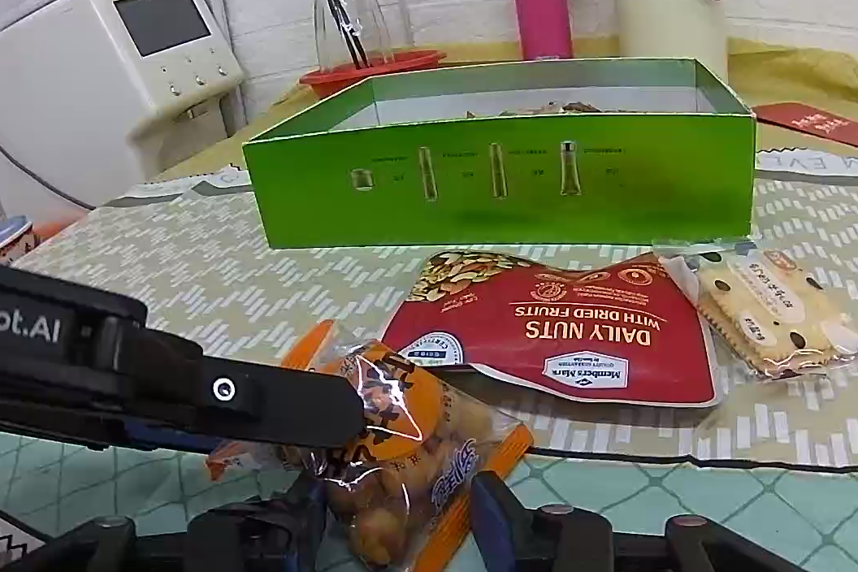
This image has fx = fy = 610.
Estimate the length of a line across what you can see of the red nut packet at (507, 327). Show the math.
Physical span ≈ 12.6 cm
Edge pixels: (388, 327), (708, 329)
Apparent span = sqrt((708 - 388)^2 + (329 - 327)^2) = 320 px
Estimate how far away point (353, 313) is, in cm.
27.9
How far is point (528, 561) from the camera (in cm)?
8.8
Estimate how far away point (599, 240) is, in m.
0.29
